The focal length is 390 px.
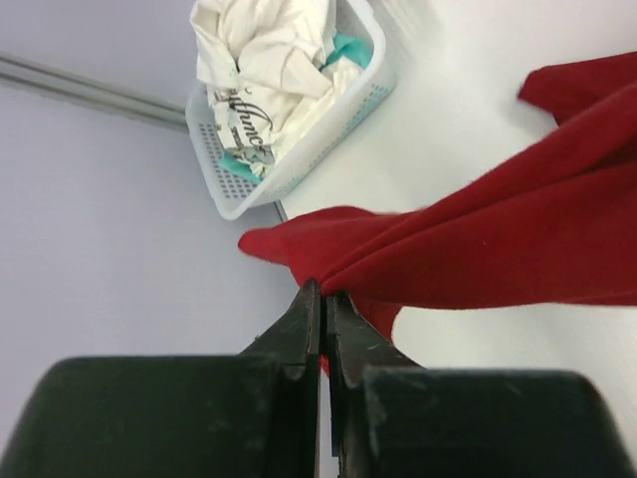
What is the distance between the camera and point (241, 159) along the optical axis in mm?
631

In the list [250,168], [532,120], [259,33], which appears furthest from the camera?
[250,168]

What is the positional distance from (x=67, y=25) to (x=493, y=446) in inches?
25.82

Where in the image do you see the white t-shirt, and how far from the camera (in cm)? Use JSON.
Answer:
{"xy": [269, 50], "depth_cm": 51.8}

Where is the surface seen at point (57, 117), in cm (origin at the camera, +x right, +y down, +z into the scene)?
(-36.8, -16.9, 53.0)

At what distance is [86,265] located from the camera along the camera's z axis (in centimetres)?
44.8

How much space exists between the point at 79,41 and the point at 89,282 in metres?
0.336

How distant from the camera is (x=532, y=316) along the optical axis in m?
0.412

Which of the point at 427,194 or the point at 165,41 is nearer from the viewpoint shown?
the point at 427,194

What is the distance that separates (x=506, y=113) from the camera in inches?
17.09

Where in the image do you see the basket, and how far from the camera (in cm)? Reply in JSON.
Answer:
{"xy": [333, 124], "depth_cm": 52.1}

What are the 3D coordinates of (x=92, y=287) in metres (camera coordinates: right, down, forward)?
(-0.264, 0.054, 0.439)

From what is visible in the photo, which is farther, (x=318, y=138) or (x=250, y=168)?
(x=250, y=168)

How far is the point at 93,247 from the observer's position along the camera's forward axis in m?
0.466

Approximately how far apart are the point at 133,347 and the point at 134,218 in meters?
0.182

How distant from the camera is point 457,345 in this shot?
0.465 m

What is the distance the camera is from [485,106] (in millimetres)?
449

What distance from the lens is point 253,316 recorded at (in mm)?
577

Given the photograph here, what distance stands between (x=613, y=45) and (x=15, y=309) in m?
0.637
